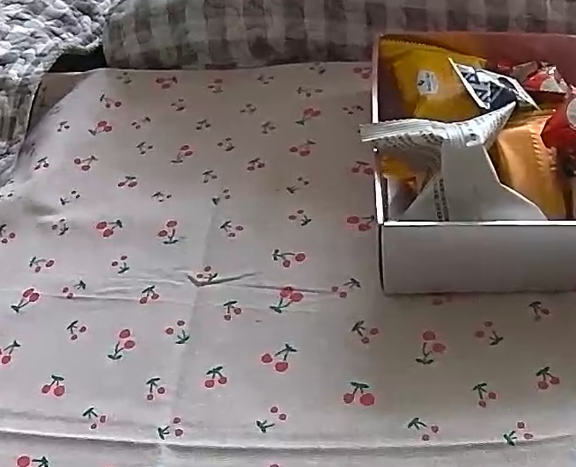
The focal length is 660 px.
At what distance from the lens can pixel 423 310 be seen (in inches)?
12.22

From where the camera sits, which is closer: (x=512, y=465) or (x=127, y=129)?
(x=512, y=465)

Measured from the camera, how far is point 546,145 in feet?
1.036

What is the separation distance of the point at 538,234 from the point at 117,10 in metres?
0.391

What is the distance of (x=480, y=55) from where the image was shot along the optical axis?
0.424 metres

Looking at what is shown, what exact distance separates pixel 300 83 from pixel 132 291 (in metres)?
0.205

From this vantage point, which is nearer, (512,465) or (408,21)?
(512,465)

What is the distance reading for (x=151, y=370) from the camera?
307 mm

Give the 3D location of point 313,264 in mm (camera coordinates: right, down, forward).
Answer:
(14, 16, 343)

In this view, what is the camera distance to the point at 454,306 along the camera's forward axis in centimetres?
31.0

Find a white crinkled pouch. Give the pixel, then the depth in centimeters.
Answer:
(460,164), 28.0 centimeters

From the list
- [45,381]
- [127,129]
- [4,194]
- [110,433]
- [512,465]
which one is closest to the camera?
[512,465]

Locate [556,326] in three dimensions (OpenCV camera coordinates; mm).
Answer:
(127, 43, 290)

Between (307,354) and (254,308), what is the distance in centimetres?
4.1

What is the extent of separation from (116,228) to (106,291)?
0.163 ft

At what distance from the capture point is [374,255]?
0.341 m

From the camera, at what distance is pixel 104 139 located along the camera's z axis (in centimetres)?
45.5

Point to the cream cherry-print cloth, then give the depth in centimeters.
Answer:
[301, 357], 30.1 centimeters

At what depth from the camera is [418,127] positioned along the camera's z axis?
0.306 m
